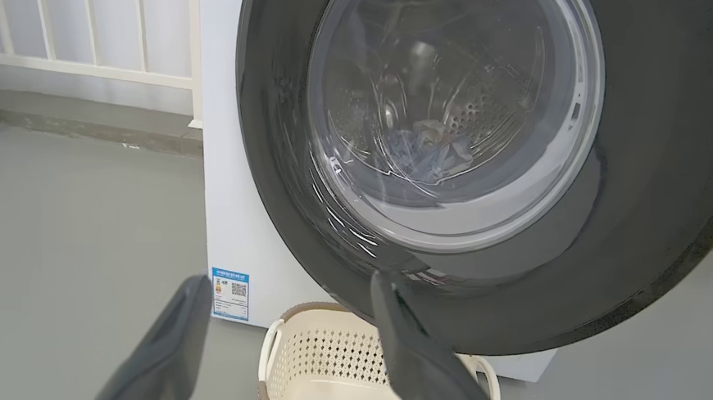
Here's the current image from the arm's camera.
Q: i need the depth for the door seen at column 284, row 169
Report lengths in centimetres.
A: Roughly 51.5 cm
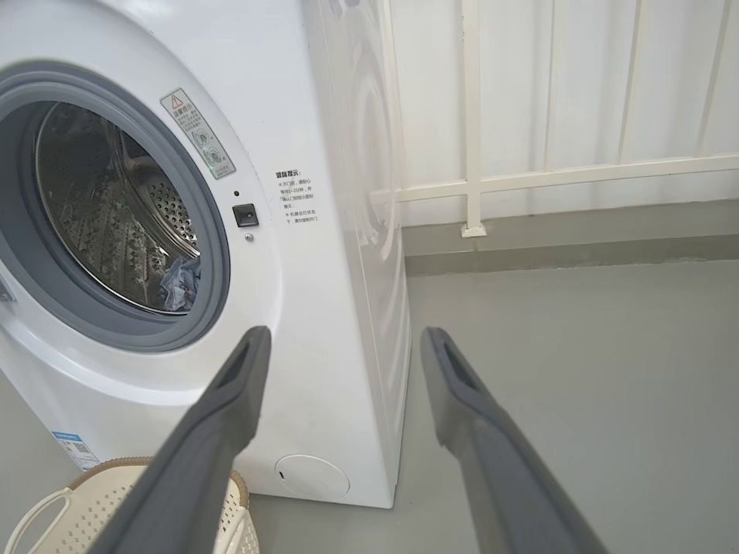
Q: i need the depth for the white railing seen at column 473, row 177
Report lengths in centimetres.
A: Roughly 108.5 cm
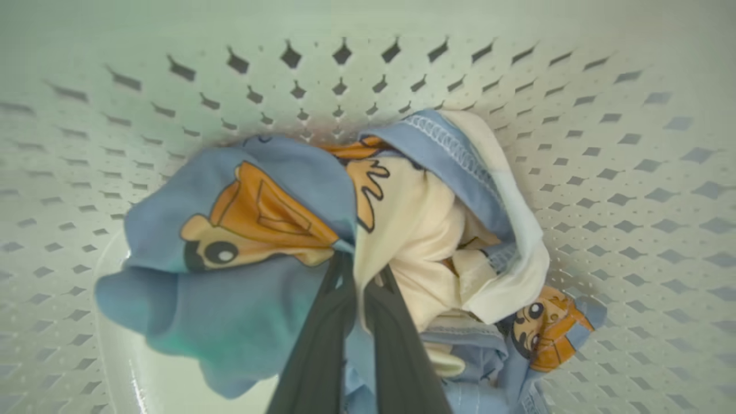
Q: i need the depth for the spot at pixel column 99, row 257
Report lengths in centimetres.
A: Roughly 13.3 cm
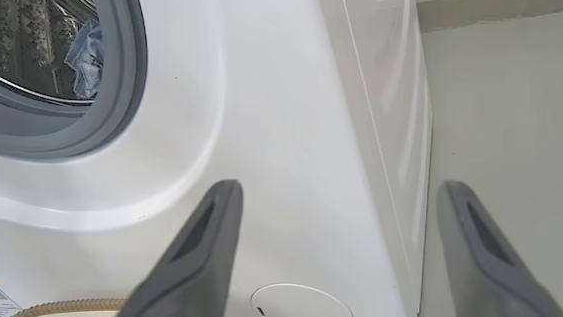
Q: i need the depth for the spot at pixel column 404, row 238
Report lengths in centimetres.
A: Roughly 44.7 cm
